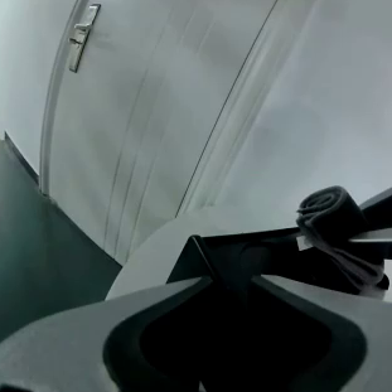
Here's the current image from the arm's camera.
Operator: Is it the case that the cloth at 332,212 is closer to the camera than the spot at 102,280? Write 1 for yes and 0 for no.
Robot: 1
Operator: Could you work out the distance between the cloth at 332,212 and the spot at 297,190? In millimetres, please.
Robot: 369
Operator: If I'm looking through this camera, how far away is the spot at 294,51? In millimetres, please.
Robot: 386
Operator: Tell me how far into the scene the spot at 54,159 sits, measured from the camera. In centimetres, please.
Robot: 105.4
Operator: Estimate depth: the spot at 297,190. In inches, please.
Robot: 19.3
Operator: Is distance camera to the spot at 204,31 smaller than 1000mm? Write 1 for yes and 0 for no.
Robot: 1
